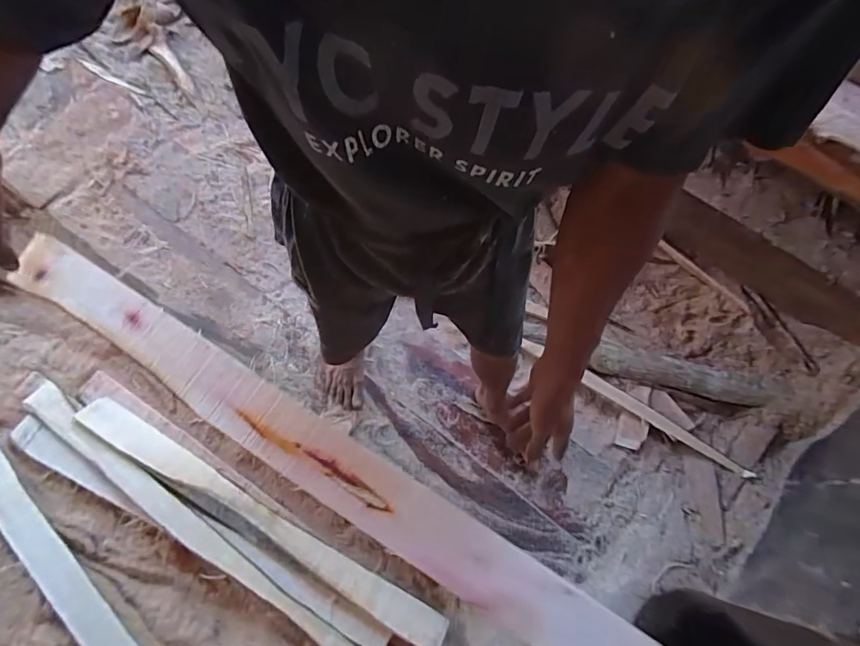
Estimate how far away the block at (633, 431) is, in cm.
123.9
